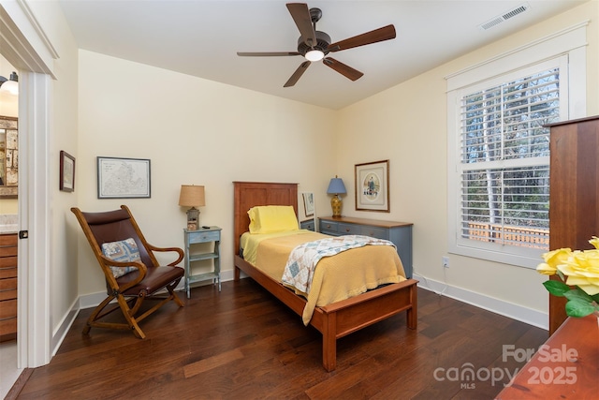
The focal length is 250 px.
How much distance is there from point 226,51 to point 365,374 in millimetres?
3248

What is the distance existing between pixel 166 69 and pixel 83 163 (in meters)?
1.47

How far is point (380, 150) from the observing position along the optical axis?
12.7 feet

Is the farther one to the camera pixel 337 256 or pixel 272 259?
pixel 272 259

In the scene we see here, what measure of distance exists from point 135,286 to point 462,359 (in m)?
2.66

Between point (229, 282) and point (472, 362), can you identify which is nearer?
point (472, 362)

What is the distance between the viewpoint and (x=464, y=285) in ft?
9.42

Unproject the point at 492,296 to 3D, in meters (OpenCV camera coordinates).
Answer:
(2.02, 1.01, 2.64)

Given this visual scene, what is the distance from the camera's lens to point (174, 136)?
3230mm

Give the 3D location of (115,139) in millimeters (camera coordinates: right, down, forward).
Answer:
(-2109, -698, 2902)

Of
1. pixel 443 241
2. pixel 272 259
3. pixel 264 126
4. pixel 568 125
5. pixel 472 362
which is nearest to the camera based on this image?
pixel 568 125

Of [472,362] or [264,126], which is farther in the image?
[264,126]

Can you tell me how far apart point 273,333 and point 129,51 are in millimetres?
3294

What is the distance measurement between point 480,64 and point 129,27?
355cm

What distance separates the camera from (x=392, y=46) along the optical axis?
2662 mm

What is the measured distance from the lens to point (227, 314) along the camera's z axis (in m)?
2.58

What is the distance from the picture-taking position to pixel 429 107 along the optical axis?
126 inches

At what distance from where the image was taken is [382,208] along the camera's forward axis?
385 cm

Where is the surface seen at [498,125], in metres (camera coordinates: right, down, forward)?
(2.02, -0.76, 2.57)

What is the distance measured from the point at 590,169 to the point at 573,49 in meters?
1.55

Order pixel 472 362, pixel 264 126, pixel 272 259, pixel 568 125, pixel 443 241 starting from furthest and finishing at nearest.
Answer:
pixel 264 126 → pixel 443 241 → pixel 272 259 → pixel 472 362 → pixel 568 125

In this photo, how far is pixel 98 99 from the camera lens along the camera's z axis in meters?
2.81

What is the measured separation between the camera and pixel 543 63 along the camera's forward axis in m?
2.30
